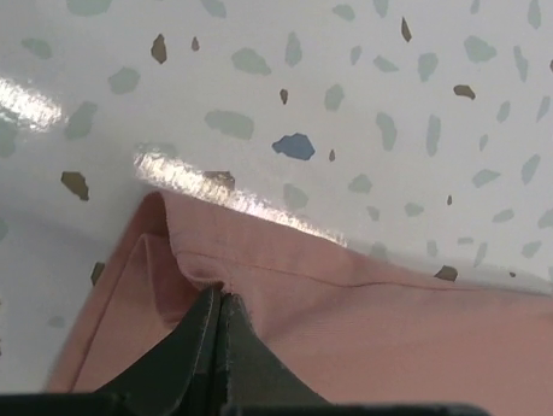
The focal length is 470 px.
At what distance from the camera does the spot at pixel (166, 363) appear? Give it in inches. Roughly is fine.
3 in
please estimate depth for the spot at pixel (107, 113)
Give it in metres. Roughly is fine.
0.17 m
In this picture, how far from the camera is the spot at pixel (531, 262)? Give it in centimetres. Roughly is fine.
27 cm
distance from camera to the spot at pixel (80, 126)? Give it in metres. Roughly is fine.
0.17 m
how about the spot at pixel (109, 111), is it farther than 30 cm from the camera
No
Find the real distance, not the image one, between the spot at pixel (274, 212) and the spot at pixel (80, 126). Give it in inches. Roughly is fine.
3 in
